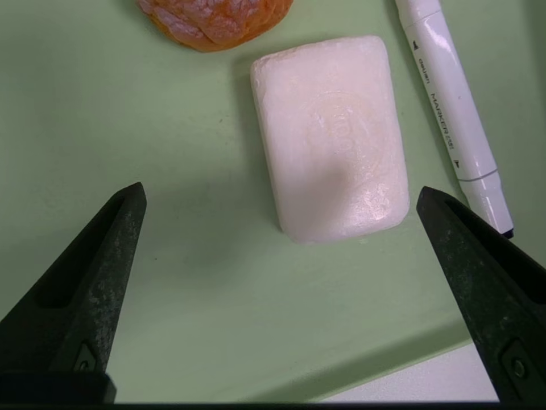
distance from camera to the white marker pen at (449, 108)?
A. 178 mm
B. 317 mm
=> A.
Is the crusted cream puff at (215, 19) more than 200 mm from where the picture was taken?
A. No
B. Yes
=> A.
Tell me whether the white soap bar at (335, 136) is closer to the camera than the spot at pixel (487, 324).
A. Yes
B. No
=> B.
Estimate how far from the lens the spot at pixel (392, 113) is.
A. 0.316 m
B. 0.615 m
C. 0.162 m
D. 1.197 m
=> C.
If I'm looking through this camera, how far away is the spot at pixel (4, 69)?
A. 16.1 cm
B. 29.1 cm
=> A.
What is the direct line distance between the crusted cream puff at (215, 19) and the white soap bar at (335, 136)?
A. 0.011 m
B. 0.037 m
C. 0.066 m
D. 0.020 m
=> C.
